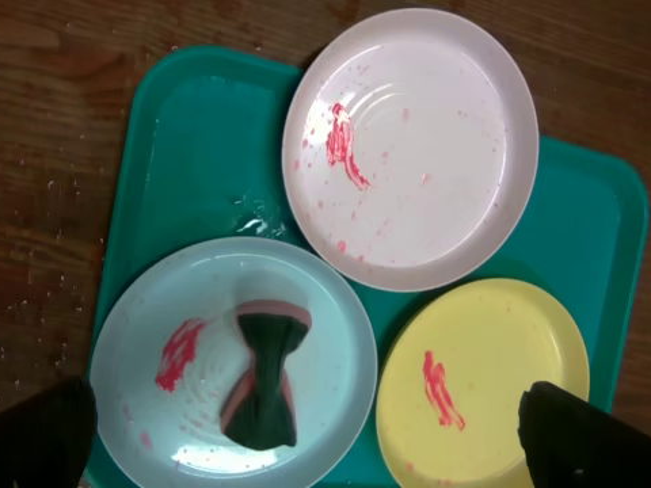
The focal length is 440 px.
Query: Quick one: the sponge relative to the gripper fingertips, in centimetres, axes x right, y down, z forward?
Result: (-3.1, 8.1, 18.6)
